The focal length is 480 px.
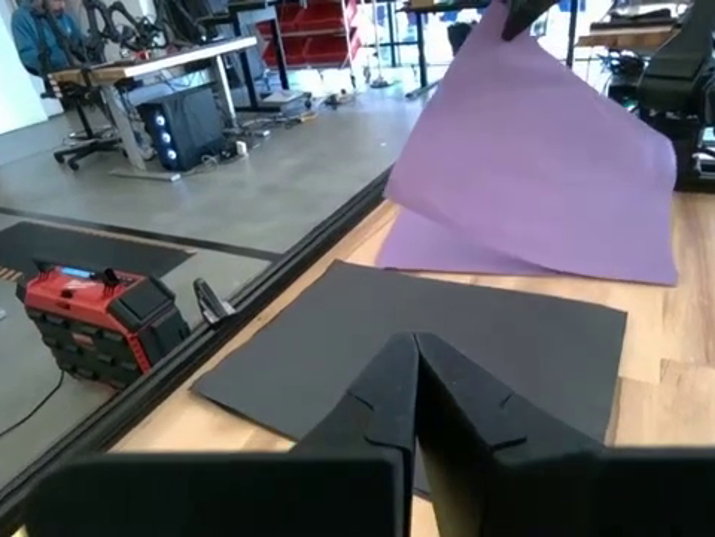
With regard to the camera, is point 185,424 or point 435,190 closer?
point 185,424

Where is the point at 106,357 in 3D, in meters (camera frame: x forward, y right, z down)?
(1.442, -0.738, 0.262)

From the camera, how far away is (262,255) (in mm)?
2270

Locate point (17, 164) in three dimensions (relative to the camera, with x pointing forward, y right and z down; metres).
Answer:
(4.380, -3.020, -0.919)

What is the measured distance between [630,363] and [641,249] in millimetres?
169

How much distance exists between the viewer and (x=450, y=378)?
0.08 meters

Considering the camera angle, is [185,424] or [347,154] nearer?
[185,424]

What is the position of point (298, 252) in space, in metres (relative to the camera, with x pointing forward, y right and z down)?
(0.558, -0.067, -0.018)

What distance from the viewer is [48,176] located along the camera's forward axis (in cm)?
391.9

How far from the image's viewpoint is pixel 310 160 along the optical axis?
3376mm

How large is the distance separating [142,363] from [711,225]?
4.385 ft

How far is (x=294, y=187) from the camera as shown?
2.97m

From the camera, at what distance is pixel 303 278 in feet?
1.77

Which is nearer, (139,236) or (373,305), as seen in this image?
(373,305)

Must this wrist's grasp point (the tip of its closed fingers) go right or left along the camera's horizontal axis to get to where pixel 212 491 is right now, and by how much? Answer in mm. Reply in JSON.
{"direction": "left", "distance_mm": 25}

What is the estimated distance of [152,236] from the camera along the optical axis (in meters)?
2.63

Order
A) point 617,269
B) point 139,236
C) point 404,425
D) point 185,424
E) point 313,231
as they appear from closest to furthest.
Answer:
point 404,425 < point 185,424 < point 617,269 < point 313,231 < point 139,236

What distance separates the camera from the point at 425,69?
15.002ft

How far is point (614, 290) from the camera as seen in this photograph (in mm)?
443

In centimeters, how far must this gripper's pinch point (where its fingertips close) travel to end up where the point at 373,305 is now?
36.7

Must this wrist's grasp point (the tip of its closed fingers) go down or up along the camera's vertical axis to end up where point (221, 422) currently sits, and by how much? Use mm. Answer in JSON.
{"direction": "down", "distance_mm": 99}

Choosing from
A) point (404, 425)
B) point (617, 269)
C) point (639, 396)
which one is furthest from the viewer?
point (617, 269)

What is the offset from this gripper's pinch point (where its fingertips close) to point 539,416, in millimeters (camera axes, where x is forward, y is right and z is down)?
(-42, 12, 1)

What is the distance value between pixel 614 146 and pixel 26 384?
1.93 meters

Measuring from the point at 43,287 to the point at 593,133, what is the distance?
5.005 feet

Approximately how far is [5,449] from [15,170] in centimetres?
357.1

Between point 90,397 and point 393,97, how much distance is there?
3887 mm
